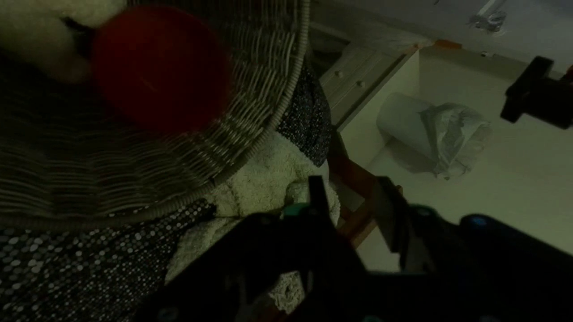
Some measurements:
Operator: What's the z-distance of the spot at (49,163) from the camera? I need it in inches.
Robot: 10.4 inches
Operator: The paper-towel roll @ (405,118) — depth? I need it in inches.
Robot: 41.9 inches
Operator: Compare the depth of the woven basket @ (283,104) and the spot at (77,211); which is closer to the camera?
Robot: the spot at (77,211)
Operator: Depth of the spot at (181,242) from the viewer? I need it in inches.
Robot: 24.5 inches
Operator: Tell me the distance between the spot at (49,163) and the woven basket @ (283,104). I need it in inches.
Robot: 7.9 inches
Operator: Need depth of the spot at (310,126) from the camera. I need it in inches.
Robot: 31.7 inches
